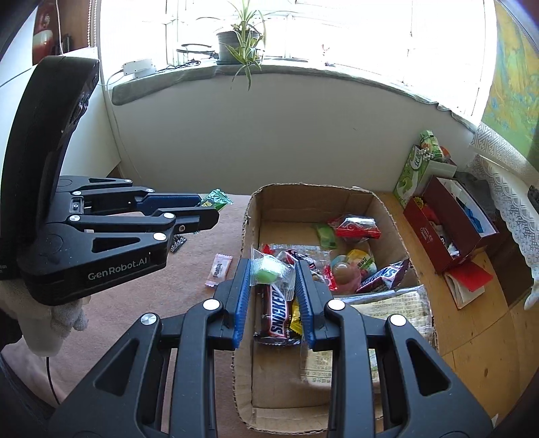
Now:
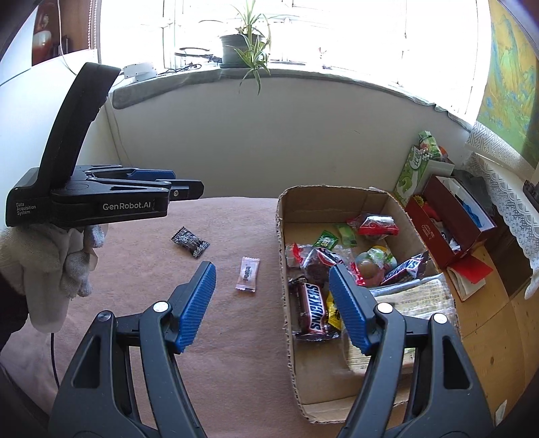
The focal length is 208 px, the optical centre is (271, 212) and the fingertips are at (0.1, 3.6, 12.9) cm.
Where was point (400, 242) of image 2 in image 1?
[382, 247]
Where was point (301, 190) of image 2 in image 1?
[277, 188]
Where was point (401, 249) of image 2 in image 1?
[383, 255]
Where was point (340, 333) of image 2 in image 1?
[301, 339]
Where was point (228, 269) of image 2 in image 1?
[201, 265]
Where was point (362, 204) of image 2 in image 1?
[344, 204]
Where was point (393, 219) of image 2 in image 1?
[376, 222]
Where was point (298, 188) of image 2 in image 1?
[274, 186]
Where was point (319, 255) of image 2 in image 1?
[287, 257]
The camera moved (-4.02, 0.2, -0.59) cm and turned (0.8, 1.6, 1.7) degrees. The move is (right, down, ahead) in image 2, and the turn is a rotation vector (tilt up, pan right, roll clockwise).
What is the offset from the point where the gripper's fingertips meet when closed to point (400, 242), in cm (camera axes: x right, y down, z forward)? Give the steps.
Same point in image 1: (382, 247)
Lens distortion: too large to triangulate
Estimated depth: about 24.3 cm
Right of the camera: about 17.7 cm
Down from the camera: about 4.1 cm
Offset = (right, down, depth) - fingertips = (17.7, 4.1, 24.3) - (0.1, 3.6, 12.9) = (17.6, 0.5, 11.4) cm
Is that point where the fingertips would close? no
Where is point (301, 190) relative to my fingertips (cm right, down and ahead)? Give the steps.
Same point in image 1: (277, 188)
Lens distortion: small
Corrected for the turn = (277, 188) rotated by (-0.8, -1.6, -1.7) degrees = (271, 191)
Parallax in x = 271 - 301 = -30 px
Pixels from centre = 271 - 271 = 0 px
Depth = (focal length * move right - pixels from centre * move ahead) / parallax = (208 * (-4.02) - 0 * (-0.59)) / (-30) = (-836.16 - 0) / (-30) = -836.16 / (-30) = 27.9 cm
Right of the camera = (x - centre x) * depth / focal length = (301 - 271) * 27.9 / 208 = 4.0 cm
Down from the camera = (y - centre y) * depth / focal length = (190 - 212) * 27.9 / 208 = -3.0 cm
Offset = (right, down, depth) - fingertips = (4.0, -3.0, 27.9) - (0.1, 3.6, 12.9) = (3.9, -6.6, 15.0) cm
Is that point where the fingertips would close? no
